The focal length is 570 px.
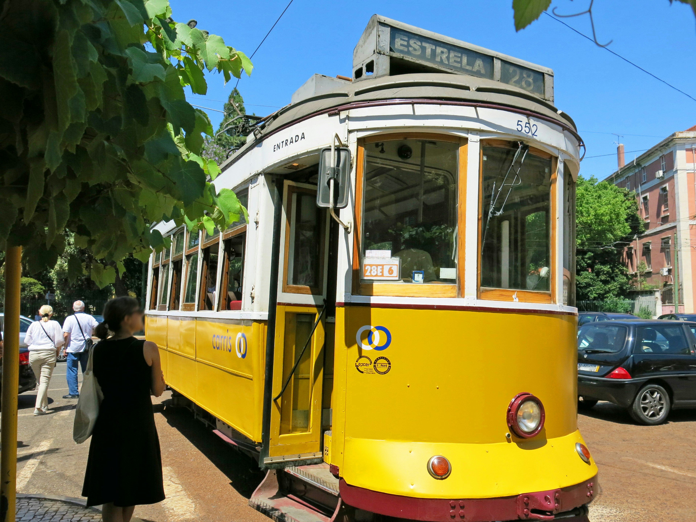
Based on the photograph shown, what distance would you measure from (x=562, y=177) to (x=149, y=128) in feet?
10.1

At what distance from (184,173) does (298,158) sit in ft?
6.95

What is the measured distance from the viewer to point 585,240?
38781 mm

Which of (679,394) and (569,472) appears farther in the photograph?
(679,394)

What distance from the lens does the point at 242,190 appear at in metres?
5.23

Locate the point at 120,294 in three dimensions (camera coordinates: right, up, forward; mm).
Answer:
(-11439, -1660, 28453)

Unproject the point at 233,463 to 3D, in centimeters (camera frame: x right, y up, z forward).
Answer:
(-126, -223, 626)

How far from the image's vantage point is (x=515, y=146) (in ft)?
12.6

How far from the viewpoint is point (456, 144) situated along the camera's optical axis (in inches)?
148

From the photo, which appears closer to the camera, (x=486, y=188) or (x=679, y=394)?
(x=486, y=188)

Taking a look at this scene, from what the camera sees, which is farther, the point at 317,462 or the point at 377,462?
the point at 317,462

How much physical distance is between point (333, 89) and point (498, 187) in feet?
4.98

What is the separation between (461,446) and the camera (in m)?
3.41

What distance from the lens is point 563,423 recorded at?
3.78m

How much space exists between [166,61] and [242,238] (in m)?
2.90

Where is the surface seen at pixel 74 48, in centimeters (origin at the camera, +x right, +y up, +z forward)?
(-73, 56, 150)

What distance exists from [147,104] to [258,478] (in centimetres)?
467

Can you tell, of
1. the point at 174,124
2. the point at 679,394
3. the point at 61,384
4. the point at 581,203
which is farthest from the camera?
the point at 581,203

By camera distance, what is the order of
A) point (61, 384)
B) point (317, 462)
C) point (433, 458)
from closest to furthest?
point (433, 458) → point (317, 462) → point (61, 384)

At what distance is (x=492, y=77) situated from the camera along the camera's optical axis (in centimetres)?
447

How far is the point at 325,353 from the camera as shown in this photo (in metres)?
4.72

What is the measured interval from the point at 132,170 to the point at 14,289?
3.33 ft

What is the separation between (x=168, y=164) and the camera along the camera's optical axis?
2.18 m
